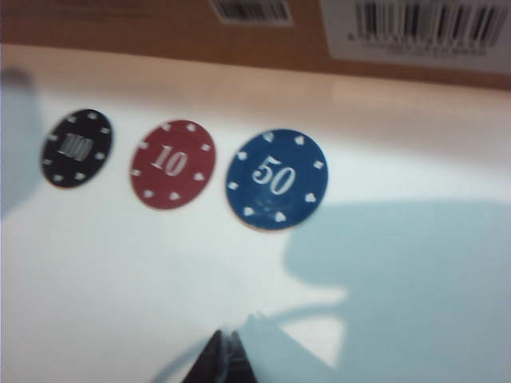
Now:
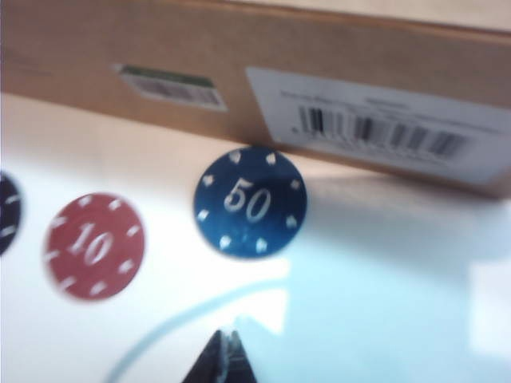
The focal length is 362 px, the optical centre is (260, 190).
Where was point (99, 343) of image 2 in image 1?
[177, 240]
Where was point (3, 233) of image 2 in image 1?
[96, 156]
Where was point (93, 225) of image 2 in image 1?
[172, 146]
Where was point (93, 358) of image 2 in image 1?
[172, 253]
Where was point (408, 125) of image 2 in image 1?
[452, 6]
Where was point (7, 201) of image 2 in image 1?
[102, 131]
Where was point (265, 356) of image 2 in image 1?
[322, 244]
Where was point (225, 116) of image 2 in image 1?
[290, 35]
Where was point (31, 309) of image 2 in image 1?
[119, 217]
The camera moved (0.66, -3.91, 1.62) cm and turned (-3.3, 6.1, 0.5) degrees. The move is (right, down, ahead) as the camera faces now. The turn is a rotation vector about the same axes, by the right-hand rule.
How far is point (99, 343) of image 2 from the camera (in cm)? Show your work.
Match in image 1: (177, 240)
Lens distortion: small
Without the rotation = (177, 240) rotated by (3.3, -6.1, -0.5) degrees = (136, 221)
Parallax in y = 221 − 343 = -122 px
Pixels from centre = 221 − 190 = 31 px
Depth = (focal length × move down − pixels from centre × move ahead) ÷ parallax = (362 × (-3.91) − 31 × 1.62) ÷ (-122) = (-1415.42 − 50.22) ÷ (-122) = -1465.64 ÷ (-122) = 12.0 cm
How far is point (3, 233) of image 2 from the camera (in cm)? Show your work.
Match in image 1: (96, 156)
Lens distortion: small
Without the rotation = (96, 156) rotated by (3.3, -6.1, -0.5) degrees = (45, 134)
Parallax in y = 134 − 233 = -99 px
Pixels from centre = 134 − 190 = -56 px
Depth = (focal length × move down − pixels from centre × move ahead) ÷ parallax = (362 × (-3.91) − (-56) × 1.62) ÷ (-99) = (-1415.42 − (-90.72)) ÷ (-99) = -1324.7 ÷ (-99) = 13.4 cm
